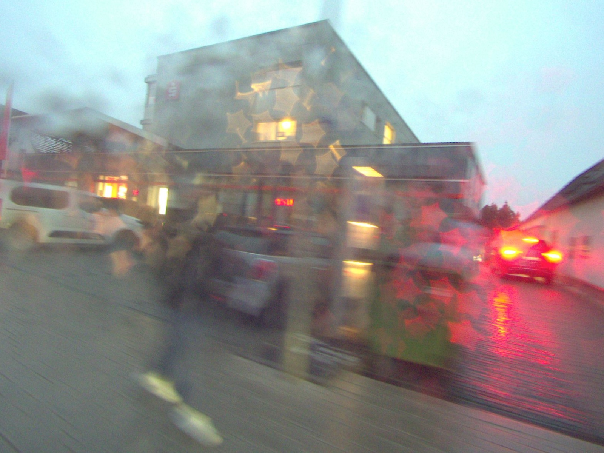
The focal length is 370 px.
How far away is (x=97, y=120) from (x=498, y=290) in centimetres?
1654

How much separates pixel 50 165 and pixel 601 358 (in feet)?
86.5

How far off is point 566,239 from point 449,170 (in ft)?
25.8

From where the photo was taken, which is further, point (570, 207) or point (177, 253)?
point (570, 207)

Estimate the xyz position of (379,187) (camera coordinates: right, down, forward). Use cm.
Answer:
(120, -58, 584)

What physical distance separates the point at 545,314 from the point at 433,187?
450cm

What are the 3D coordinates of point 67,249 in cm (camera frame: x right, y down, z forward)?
(-677, 65, 1051)

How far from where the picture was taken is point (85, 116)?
50.2 ft

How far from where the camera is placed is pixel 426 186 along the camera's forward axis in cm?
1166

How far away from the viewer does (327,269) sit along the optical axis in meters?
6.29

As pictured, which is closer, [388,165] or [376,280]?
[376,280]

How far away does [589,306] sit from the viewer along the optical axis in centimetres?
1019

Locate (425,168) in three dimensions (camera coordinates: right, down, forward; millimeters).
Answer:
(3706, -1663, 11360)

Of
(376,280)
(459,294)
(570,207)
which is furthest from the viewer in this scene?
(570,207)

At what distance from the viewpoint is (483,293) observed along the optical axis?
3.61m

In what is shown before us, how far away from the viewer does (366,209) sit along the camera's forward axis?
5.66 m

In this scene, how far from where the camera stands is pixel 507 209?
49.7 metres

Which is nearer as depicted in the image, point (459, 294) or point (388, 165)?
point (459, 294)

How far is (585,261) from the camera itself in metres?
13.0

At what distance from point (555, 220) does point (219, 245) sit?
19120 millimetres

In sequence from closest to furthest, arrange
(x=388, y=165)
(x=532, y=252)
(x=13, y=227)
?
(x=13, y=227), (x=388, y=165), (x=532, y=252)

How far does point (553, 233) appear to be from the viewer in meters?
17.7

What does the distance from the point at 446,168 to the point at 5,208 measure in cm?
1187
